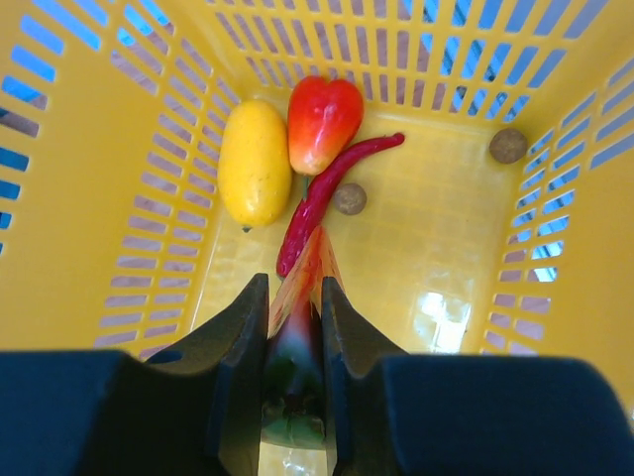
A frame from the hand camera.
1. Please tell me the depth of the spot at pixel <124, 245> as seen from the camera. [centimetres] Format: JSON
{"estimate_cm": 27.4}
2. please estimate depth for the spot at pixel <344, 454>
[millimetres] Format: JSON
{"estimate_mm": 69}
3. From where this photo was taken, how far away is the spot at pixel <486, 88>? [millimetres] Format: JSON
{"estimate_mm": 271}
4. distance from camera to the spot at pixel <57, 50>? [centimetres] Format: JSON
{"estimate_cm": 20.3}
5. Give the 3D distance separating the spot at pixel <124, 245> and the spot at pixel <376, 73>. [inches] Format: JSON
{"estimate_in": 8.9}
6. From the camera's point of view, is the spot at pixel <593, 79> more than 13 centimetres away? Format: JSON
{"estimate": true}
